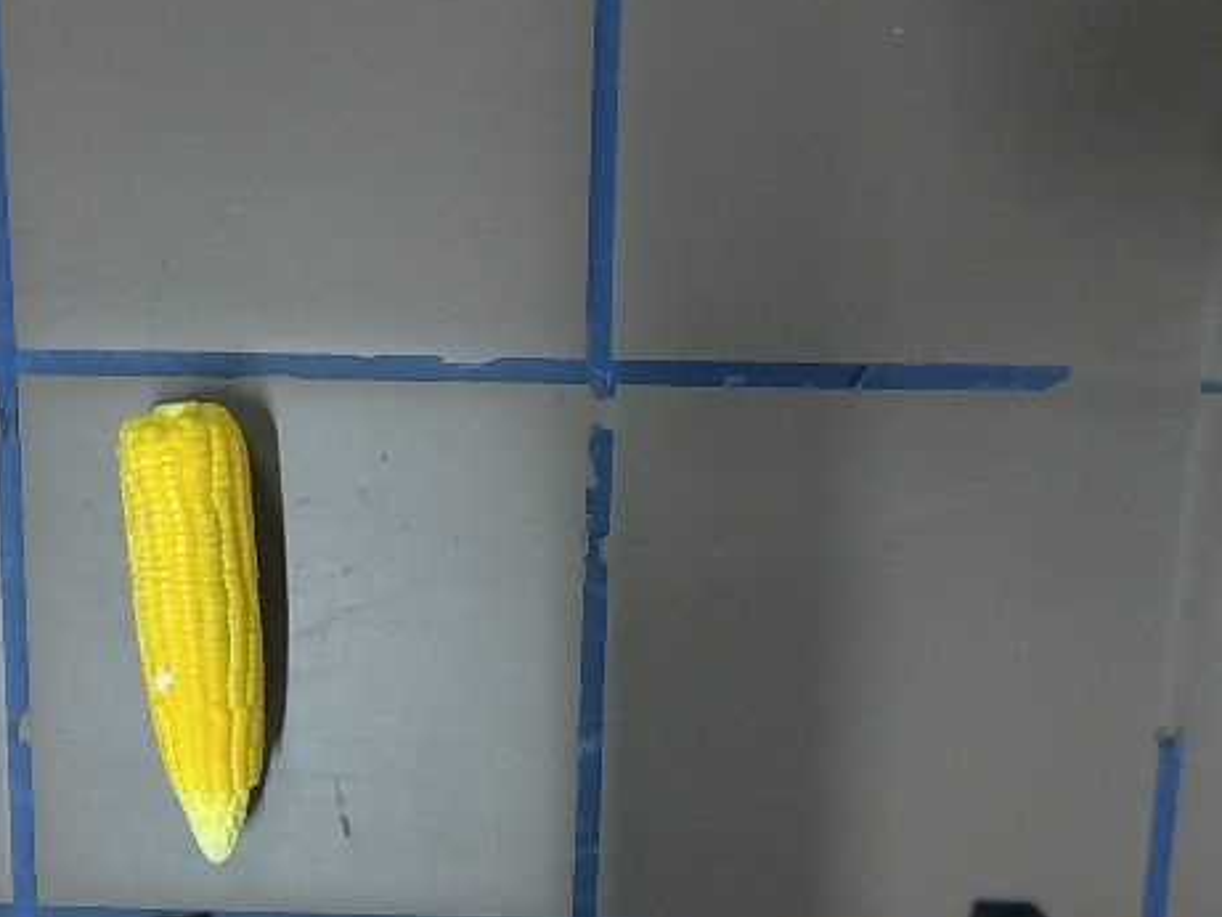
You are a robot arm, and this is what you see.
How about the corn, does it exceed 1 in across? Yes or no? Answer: yes
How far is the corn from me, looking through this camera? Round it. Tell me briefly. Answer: Seen from the camera, the corn lies at a depth of 18 in.
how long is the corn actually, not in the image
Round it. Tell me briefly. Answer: The length of the corn is about 7 in.
